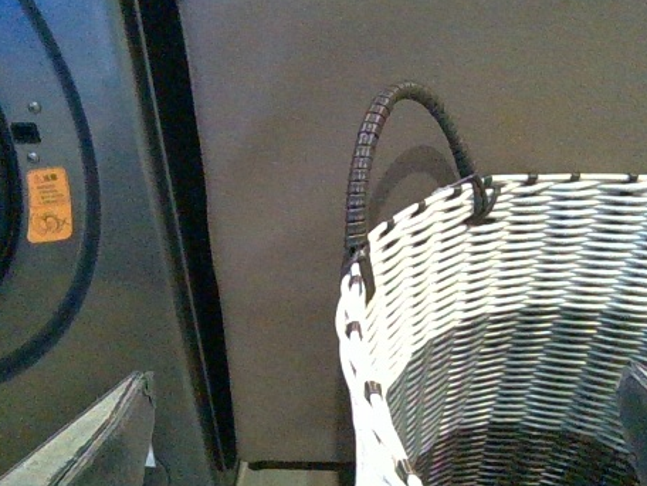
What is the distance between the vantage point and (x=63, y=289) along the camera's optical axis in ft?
1.578

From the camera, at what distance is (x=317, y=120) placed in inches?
16.26

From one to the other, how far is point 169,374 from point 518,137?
1.202 feet

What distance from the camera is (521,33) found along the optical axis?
1.233 ft

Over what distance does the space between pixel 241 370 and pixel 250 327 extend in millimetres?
56

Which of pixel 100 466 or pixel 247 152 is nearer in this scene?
pixel 100 466

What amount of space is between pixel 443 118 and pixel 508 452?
1.158 feet

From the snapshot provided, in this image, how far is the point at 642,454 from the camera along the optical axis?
0.086 metres

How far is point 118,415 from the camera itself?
8.4 cm

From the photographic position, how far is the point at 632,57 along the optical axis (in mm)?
381

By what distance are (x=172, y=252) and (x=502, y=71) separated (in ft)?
0.944

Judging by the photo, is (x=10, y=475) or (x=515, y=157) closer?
(x=10, y=475)

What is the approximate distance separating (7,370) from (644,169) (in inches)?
22.80

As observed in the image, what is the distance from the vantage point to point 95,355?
51.7 cm

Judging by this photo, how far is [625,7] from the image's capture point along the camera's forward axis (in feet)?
1.200

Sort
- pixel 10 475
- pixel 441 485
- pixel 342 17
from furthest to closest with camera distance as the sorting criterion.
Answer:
1. pixel 441 485
2. pixel 342 17
3. pixel 10 475

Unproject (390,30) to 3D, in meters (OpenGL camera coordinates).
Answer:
(0.045, 0.141, -0.378)

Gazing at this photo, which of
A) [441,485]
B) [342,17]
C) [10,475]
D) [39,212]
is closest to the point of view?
[10,475]

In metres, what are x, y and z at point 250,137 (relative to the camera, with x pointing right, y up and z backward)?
(-0.055, 0.079, -0.424)

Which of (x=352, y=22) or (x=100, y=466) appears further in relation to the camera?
(x=352, y=22)

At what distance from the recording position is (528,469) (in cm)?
55.5

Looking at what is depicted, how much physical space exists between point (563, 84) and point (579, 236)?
117 millimetres

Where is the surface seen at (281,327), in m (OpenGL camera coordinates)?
(-0.038, -0.077, -0.517)
